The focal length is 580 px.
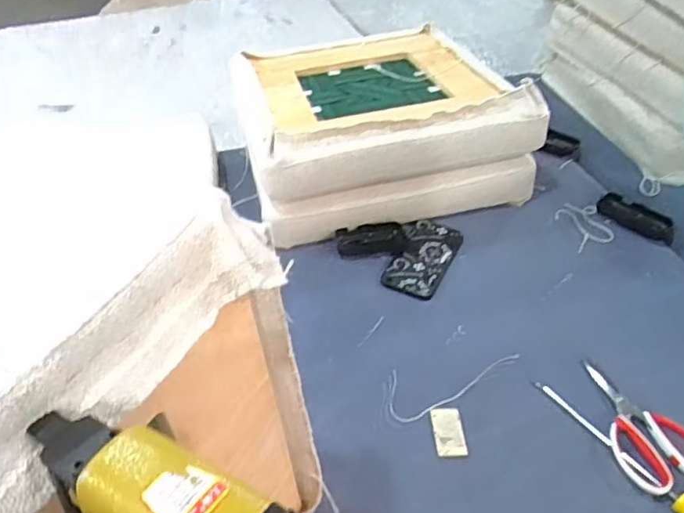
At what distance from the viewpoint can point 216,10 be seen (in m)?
2.213

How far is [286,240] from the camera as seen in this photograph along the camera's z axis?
91.0 centimetres

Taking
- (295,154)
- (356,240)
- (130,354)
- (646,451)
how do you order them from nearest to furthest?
(130,354) < (646,451) < (295,154) < (356,240)

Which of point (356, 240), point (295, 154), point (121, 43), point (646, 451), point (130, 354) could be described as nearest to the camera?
point (130, 354)

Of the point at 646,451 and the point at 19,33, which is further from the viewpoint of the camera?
the point at 19,33

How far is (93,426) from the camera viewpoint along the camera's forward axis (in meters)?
0.275

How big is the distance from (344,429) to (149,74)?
1498mm

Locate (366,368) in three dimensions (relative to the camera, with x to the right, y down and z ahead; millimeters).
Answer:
(32, 150, 773)

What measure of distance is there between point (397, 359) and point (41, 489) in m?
0.570

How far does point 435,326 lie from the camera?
0.841 m

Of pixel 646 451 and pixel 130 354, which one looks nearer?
pixel 130 354

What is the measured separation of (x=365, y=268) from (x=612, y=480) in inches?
16.45

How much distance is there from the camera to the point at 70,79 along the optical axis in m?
1.798

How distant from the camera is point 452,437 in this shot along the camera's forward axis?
0.699 metres

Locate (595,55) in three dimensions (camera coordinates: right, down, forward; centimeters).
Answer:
(50.3, -40.3, 118.9)

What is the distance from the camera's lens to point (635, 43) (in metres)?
1.113

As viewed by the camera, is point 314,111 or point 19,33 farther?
point 19,33

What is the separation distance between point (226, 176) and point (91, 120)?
0.701m

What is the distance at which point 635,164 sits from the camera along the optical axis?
1132mm

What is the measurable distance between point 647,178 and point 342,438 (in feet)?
2.566

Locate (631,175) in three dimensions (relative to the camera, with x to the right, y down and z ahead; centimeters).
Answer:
(54.4, -15.3, 113.1)

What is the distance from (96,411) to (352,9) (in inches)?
86.22

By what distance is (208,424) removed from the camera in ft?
1.366
